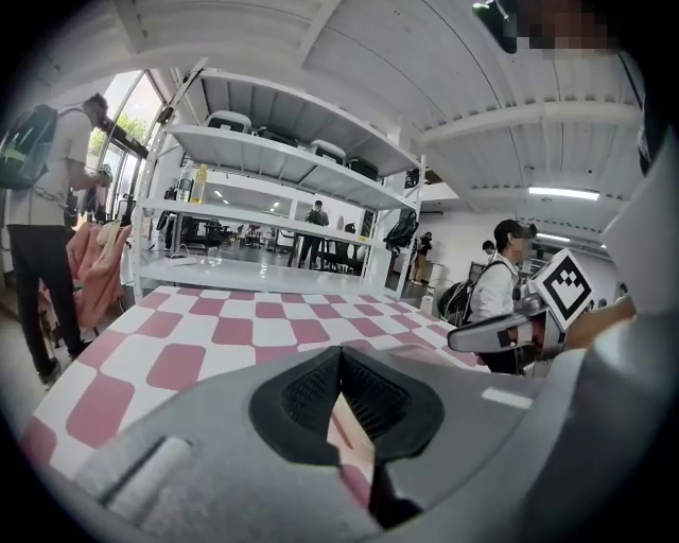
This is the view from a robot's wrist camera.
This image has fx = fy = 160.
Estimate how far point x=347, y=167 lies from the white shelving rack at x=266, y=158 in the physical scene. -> 60.1 centimeters
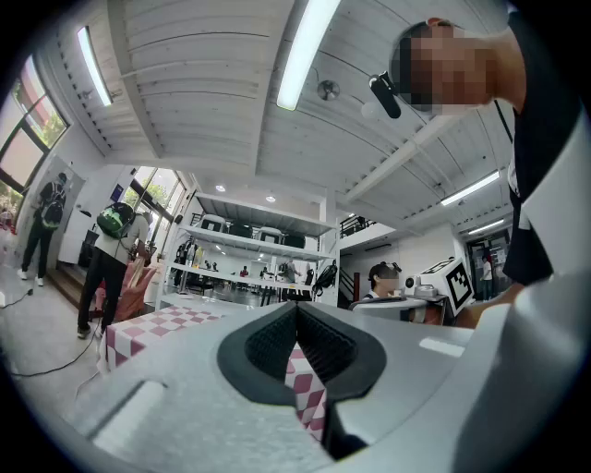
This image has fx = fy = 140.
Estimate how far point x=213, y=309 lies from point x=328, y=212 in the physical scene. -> 228.5 centimeters
